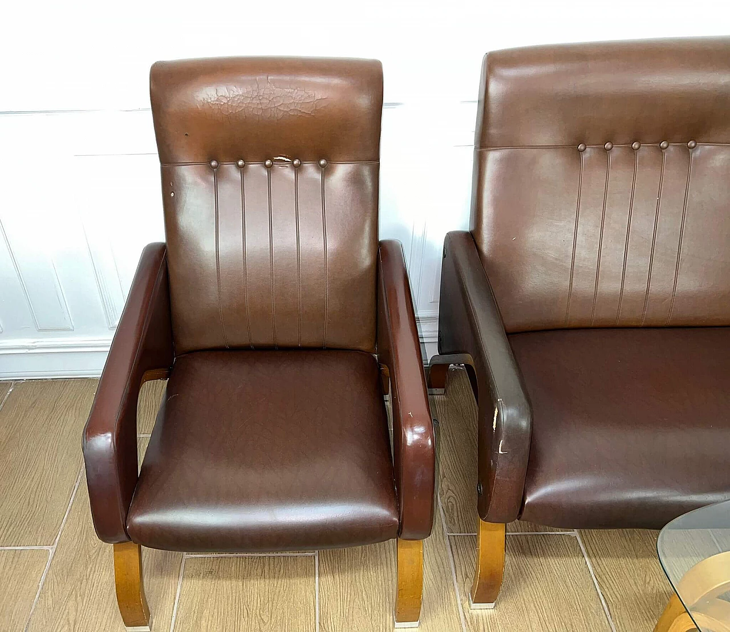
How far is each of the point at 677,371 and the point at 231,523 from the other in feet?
3.13

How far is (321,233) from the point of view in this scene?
134 centimetres

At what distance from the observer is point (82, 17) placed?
1.39m

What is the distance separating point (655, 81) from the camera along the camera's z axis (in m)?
1.27

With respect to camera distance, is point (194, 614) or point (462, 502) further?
point (462, 502)

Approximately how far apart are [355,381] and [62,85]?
3.10ft

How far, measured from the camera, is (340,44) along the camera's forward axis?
1447mm

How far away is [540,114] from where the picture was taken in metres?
1.30

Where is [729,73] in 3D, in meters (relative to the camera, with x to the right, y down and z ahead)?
(0.74, -0.49, 1.26)

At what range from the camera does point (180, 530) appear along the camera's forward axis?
1066mm

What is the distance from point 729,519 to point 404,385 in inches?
22.7

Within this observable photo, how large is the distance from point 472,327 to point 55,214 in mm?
1116

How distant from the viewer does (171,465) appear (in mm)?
1138

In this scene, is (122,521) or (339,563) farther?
(339,563)

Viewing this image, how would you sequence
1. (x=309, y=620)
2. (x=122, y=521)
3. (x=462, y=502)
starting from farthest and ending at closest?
(x=462, y=502), (x=309, y=620), (x=122, y=521)

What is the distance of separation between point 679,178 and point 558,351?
1.52ft

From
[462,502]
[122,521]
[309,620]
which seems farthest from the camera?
[462,502]

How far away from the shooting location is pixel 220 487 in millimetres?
1099

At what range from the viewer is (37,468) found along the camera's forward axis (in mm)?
1627

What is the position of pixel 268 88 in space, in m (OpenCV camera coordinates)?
(-0.19, -0.45, 1.22)

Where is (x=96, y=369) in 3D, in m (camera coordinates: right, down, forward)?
(-0.82, 0.16, 1.90)

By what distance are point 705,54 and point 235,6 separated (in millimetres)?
1005

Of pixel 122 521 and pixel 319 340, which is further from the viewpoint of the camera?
pixel 319 340
